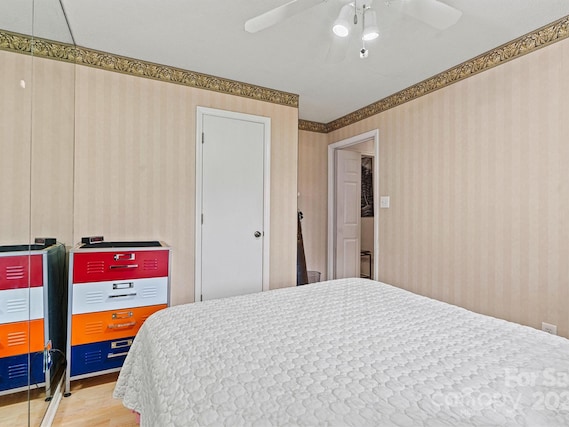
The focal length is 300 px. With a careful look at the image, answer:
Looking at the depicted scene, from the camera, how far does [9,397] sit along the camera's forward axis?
1.57 metres

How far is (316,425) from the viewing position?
66 centimetres

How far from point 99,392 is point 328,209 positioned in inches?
125

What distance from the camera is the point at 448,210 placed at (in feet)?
8.93

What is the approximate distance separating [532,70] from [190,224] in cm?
299

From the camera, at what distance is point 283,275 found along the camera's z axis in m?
3.30

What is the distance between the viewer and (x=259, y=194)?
10.3 ft

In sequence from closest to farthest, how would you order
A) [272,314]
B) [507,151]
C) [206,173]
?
[272,314] → [507,151] → [206,173]

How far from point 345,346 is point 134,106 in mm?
2607

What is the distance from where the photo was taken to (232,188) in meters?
3.01

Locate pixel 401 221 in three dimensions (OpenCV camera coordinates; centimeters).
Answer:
(125, 9, 318)

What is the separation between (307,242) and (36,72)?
128 inches

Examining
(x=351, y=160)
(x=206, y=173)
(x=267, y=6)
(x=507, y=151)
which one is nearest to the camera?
(x=267, y=6)

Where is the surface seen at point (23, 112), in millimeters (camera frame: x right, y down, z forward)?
(-1424, -552, 1653)

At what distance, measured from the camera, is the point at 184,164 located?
2.80 m

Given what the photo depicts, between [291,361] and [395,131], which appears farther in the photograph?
[395,131]

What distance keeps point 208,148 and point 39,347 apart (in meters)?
1.94

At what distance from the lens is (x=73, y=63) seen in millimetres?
2364

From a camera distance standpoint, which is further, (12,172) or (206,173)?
(206,173)

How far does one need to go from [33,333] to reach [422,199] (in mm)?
3170

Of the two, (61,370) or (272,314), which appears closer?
(272,314)

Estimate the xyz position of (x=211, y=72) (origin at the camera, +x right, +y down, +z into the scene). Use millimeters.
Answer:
(-689, -1334, 2841)

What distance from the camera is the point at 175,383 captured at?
0.85m
